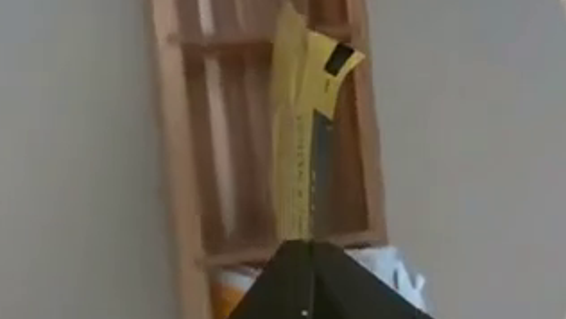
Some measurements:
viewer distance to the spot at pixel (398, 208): 275 millimetres
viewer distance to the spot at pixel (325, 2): 234 millimetres
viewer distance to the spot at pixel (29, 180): 229 millimetres
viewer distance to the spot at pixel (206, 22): 239 millimetres
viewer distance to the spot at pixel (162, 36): 196 millimetres
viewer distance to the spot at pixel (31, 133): 229 millimetres
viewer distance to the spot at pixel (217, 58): 236 millimetres
